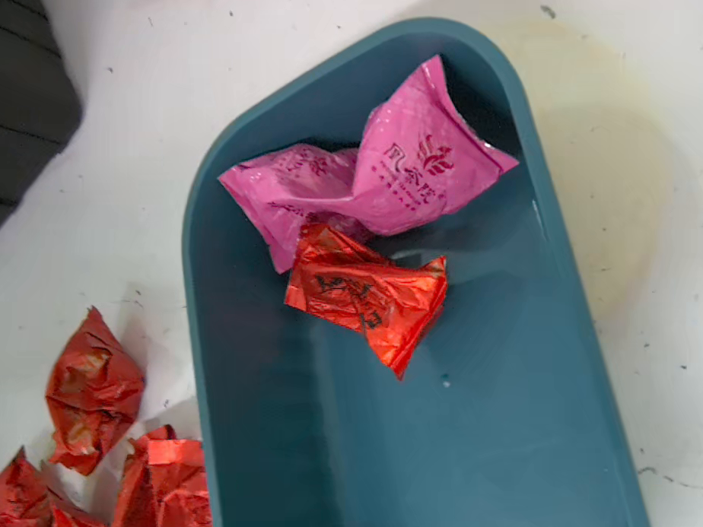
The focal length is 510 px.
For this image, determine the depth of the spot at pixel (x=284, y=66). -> 33.9 centimeters
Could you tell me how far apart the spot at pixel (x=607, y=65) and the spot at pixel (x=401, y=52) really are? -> 9.5 centimeters
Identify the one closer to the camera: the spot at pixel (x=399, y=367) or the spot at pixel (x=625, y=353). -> the spot at pixel (x=625, y=353)
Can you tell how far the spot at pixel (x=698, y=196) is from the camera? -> 18.5 centimeters
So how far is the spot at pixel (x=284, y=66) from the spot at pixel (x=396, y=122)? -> 14.9 centimeters
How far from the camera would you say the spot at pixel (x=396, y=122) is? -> 21.4 centimeters
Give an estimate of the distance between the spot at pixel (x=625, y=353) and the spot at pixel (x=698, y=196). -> 6.8 centimeters
